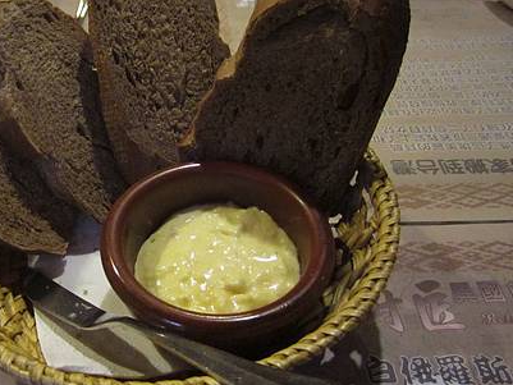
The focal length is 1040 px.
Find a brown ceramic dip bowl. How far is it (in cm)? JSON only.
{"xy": [220, 191], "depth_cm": 47.0}
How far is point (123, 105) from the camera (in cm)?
48.2
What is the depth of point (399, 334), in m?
0.455
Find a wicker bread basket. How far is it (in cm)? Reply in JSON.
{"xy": [17, 322], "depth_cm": 45.2}
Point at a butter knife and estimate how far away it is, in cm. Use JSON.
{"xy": [197, 354], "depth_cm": 39.0}
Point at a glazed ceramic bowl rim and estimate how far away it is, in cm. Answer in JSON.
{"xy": [195, 319], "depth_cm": 39.9}
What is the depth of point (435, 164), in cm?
55.5
